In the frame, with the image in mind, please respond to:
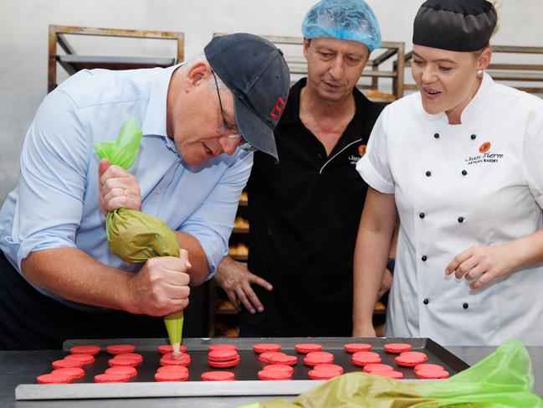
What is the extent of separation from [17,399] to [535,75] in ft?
12.4

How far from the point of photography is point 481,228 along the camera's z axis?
1.87 metres

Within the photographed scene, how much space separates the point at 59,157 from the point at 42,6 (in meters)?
2.95

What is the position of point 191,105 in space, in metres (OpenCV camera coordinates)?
(-0.19, -0.23, 1.54)

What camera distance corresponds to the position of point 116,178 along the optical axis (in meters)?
1.42

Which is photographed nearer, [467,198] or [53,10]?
[467,198]

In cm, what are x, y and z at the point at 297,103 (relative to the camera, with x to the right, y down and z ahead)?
(9, -37, 240)

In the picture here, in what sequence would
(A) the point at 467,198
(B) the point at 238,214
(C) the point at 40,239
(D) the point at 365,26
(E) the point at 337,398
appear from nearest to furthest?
(E) the point at 337,398, (C) the point at 40,239, (A) the point at 467,198, (D) the point at 365,26, (B) the point at 238,214

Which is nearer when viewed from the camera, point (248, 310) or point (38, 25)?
point (248, 310)

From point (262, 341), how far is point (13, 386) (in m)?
0.58

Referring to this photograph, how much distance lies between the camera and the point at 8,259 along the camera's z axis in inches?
70.7

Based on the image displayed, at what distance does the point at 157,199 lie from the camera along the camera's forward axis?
1.75 m

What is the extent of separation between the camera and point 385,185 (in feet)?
6.73

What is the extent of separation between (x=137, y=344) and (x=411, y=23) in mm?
3417

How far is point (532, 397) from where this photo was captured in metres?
1.03

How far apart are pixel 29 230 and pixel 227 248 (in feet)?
1.91

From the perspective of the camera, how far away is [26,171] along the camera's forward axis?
1.56 m

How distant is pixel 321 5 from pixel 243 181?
81 cm

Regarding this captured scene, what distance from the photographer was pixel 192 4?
13.6 feet

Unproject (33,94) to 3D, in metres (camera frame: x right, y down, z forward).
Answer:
(-1.49, -0.69, 4.12)

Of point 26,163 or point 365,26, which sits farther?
point 365,26

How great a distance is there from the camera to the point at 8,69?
4086 millimetres

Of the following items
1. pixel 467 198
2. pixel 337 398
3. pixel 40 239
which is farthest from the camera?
pixel 467 198
